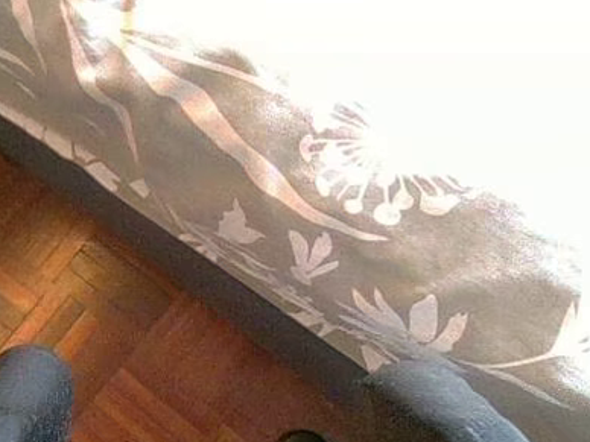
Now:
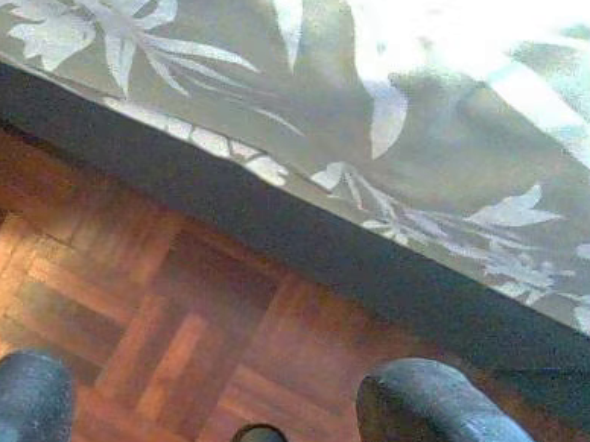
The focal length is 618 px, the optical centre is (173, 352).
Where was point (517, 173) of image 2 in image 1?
[223, 189]
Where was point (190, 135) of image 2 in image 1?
[43, 136]
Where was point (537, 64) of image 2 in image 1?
[206, 86]
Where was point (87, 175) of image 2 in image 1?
[23, 171]
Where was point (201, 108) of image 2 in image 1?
[27, 106]
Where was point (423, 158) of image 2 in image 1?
[159, 167]
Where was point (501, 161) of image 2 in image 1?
[204, 175]
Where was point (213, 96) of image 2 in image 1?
[25, 95]
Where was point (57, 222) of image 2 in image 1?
out of view
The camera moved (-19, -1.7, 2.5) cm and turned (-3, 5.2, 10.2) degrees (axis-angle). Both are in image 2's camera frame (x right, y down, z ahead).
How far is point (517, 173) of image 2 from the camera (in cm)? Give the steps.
Same point in image 1: (223, 189)
Lens distortion: small
Without the rotation = (223, 189) rotated by (3, -5.2, -10.2) degrees = (134, 153)
Parallax in x = 134 - 517 = -383 px
Pixels from centre = 134 - 173 = -39 px
Depth = (focal length * move right - pixels from centre * move ahead) / parallax = (618 * (-19) - (-39) * 2.5) / (-383) = (-11742 - (-97.5)) / (-383) = -11644.5 / (-383) = 30.4 cm
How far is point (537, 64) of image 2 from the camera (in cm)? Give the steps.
Same point in image 1: (206, 86)
Lens distortion: small
Without the rotation = (206, 86) rotated by (3, -5.2, -10.2) degrees = (98, 49)
Parallax in x = 98 - 537 = -439 px
Pixels from centre = 98 - 173 = -75 px
Depth = (focal length * move right - pixels from centre * move ahead) / parallax = (618 * (-19) - (-75) * 2.5) / (-439) = (-11742 - (-187.5)) / (-439) = -11554.5 / (-439) = 26.3 cm
